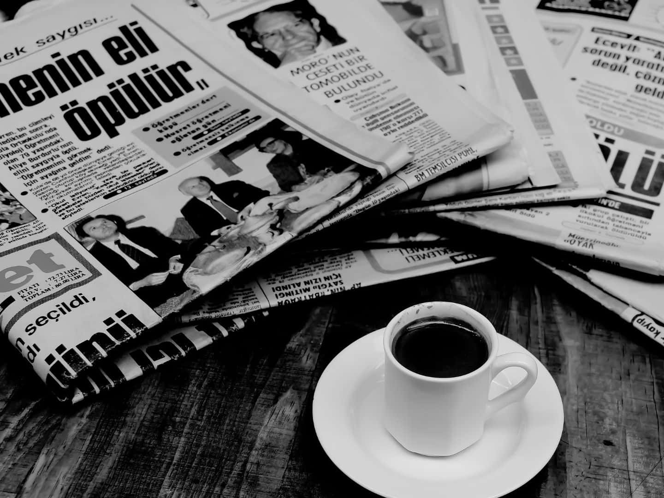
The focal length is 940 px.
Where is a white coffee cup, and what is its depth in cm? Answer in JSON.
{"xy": [446, 397], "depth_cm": 43.2}
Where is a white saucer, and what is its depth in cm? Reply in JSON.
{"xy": [421, 473], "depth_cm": 44.9}
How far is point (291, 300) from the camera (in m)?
0.543
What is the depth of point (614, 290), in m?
0.558
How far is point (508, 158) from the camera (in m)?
0.595
